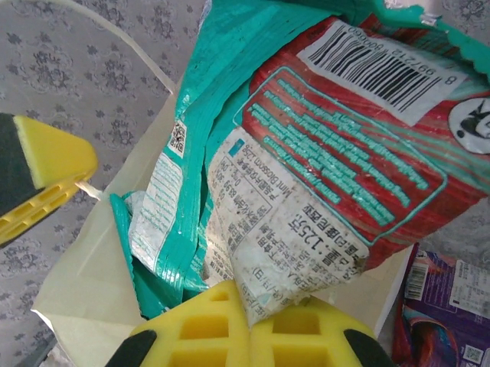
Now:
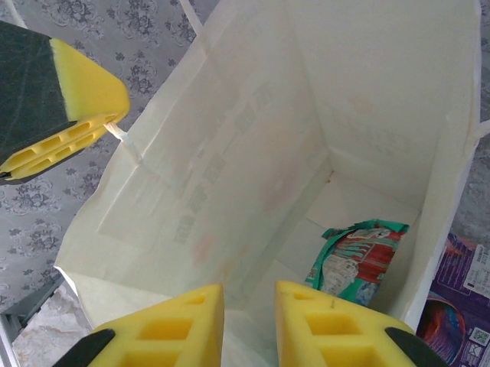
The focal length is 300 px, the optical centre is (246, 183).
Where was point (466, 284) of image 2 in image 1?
[452, 302]
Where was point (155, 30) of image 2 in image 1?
[131, 86]
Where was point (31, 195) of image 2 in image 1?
[19, 257]
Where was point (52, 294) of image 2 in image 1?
[45, 358]
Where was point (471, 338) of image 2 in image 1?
[464, 357]
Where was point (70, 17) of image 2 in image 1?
[50, 85]
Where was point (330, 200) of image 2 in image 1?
hidden
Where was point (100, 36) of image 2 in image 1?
[80, 97]
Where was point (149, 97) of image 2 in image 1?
[131, 147]
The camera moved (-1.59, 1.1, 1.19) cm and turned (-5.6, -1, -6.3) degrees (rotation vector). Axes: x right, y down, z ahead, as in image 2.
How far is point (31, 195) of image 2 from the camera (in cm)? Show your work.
Same point in image 1: (19, 257)
Lens distortion: small
With the camera's turn undone = (19, 257) rotated by (5.6, 1, 6.3) degrees = (25, 202)
Parallax in y = 202 − 195 = 7 px, too small to triangulate
Estimated depth ≈ 42.6 cm
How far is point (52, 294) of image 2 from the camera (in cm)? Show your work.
Same point in image 1: (45, 358)
Lens distortion: small
With the camera's turn undone = (45, 358) rotated by (5.6, 1, 6.3) degrees = (46, 298)
Parallax in x = 46 − 52 = -6 px, too small to triangulate
Estimated depth ≈ 47.8 cm
